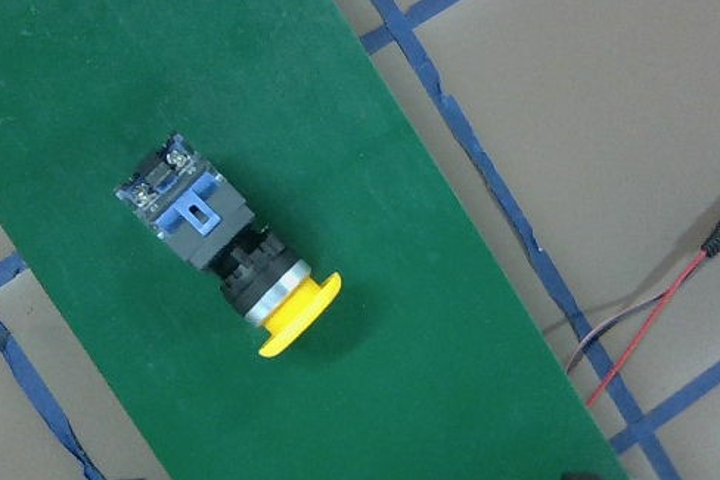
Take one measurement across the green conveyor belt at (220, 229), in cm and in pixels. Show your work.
Real span: about 14.4 cm
Edges: (72, 328), (399, 111)
Apparent span = sqrt((399 - 72)^2 + (328 - 111)^2) = 392 px
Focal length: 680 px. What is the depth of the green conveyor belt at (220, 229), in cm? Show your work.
Depth = focal length * real span / apparent span = 680 * 14.4 / 392 = 25.0 cm
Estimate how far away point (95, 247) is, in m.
0.247
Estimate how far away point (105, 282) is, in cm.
24.8
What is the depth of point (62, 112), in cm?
24.6
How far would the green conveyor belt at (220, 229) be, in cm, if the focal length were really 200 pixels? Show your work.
Depth = focal length * real span / apparent span = 200 * 14.4 / 392 = 7.3 cm
